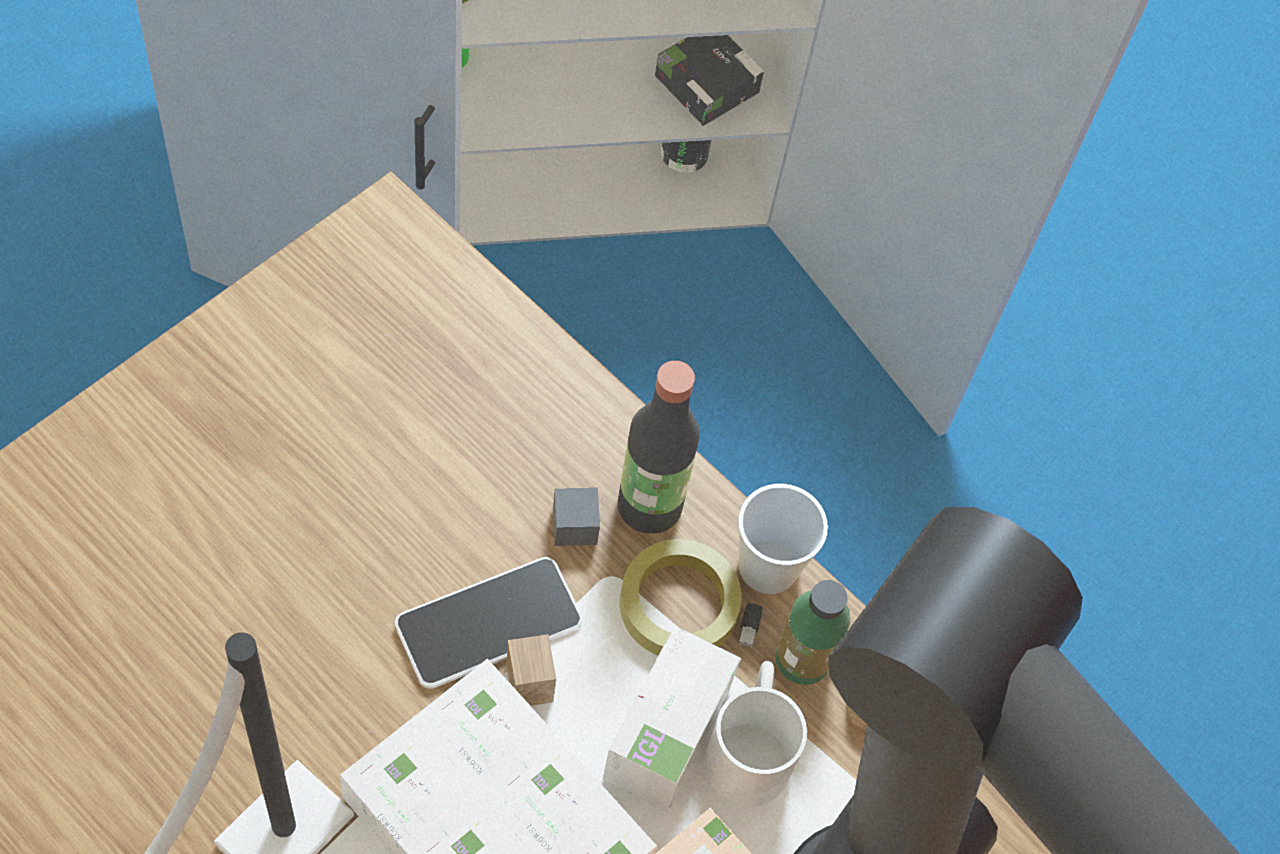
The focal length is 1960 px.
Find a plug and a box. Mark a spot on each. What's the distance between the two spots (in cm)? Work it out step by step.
Plug: pixel (750, 624), depth ≈ 172.0 cm
Box: pixel (670, 718), depth ≈ 160.3 cm
Difference in the image plane ≈ 9.7 cm
Depth difference = 172.0 − 160.3 = 11.7 cm
Straight-line distance = √(difference in the image plane² + depth difference²) = √(9.7² + 11.7²) = 15.2 cm
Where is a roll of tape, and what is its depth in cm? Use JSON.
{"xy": [686, 558], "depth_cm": 173.8}
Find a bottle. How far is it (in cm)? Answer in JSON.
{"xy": [813, 633], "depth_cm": 162.4}
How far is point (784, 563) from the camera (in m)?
1.67
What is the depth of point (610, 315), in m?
2.75
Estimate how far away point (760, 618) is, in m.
1.73
